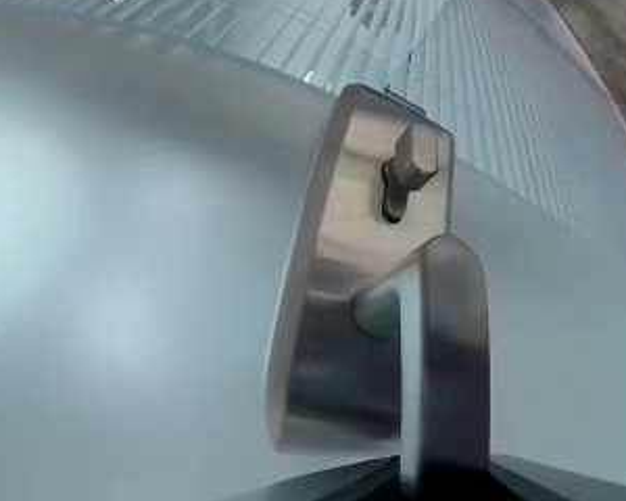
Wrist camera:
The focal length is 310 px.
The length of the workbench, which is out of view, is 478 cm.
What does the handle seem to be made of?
Shiny silver metal

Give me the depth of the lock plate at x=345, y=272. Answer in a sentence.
Seen from the camera, the lock plate at x=345, y=272 lies at a depth of 12.5 cm.

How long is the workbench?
The workbench is 478 cm long.

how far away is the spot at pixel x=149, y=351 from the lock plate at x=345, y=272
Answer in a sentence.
The distance from the lock plate at x=345, y=272 to the spot at pixel x=149, y=351 is 12.4 cm.

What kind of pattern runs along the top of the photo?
There are many thin, pale parallel lines, like slats or ribs.

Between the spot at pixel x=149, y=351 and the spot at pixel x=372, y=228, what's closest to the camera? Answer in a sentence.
When the spot at pixel x=149, y=351 and the spot at pixel x=372, y=228 are compared by distance to the camera, the closer is the spot at pixel x=372, y=228.

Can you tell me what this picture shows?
It is a tilted close-up of a silver lever handle on a metal backplate with a key or knob in the keyhole, mounted on a smooth pale surface.

